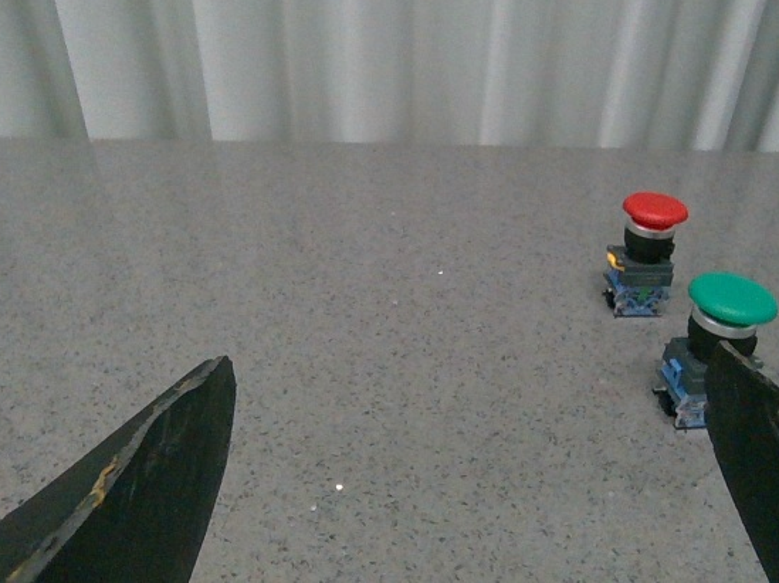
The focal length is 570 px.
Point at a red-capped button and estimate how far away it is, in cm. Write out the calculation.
Position in the image: (653, 210)
Opposite edges: (625, 210), (687, 210)
Size in the image = 687 - 625 = 62 px
True size: about 3.6 cm
Distance = focal length * true size / size in the image = 570 * 3.6 / 62 = 33.1 cm
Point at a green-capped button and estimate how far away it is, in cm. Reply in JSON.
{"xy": [735, 300], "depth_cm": 26.1}
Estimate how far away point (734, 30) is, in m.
0.604
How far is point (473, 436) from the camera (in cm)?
28.3
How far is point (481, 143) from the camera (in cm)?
67.4
